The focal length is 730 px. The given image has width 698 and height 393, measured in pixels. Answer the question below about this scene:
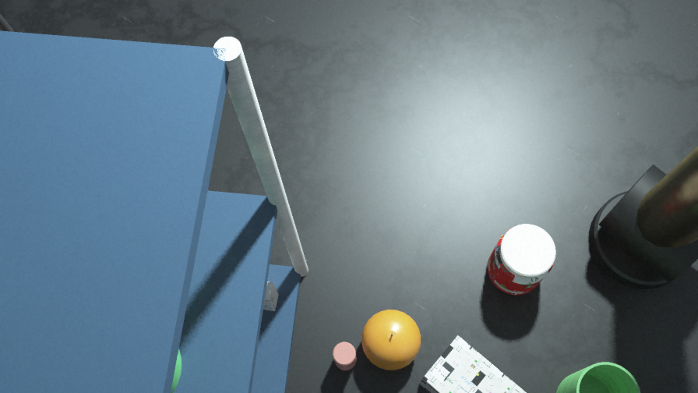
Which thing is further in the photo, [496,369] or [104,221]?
[496,369]

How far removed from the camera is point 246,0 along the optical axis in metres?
1.240

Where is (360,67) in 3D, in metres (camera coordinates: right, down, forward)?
(0.018, -0.211, 1.189)

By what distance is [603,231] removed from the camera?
104.7 centimetres

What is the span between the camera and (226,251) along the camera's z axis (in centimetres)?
76.1

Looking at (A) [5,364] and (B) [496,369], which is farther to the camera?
(B) [496,369]

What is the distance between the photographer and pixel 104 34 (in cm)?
122.3

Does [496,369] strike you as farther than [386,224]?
No

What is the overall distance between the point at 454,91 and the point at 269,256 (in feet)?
1.734

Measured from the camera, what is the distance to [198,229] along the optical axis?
1.539ft

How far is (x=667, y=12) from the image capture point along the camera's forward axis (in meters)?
1.212

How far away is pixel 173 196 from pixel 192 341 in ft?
0.997

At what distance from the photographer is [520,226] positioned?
0.979 m

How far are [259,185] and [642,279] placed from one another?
574 mm

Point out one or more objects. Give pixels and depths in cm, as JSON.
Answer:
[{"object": "jar", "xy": [521, 259], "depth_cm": 96.3}, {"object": "cylinder", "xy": [344, 355], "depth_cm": 97.1}]

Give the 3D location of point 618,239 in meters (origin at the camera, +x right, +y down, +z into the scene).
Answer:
(0.370, 0.059, 0.997)

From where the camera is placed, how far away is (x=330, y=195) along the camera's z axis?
3.652 ft

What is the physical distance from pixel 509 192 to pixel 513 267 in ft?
0.592
